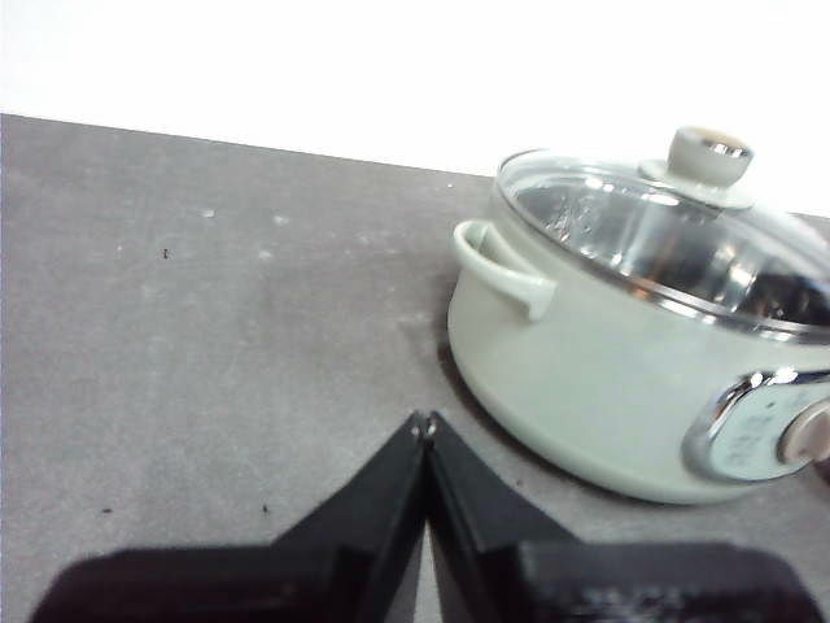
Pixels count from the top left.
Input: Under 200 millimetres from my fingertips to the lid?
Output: No
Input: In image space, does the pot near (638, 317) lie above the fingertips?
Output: Yes
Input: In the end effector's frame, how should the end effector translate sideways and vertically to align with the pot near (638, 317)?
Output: Right by 103 millimetres; down by 30 millimetres
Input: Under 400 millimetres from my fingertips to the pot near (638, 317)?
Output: Yes
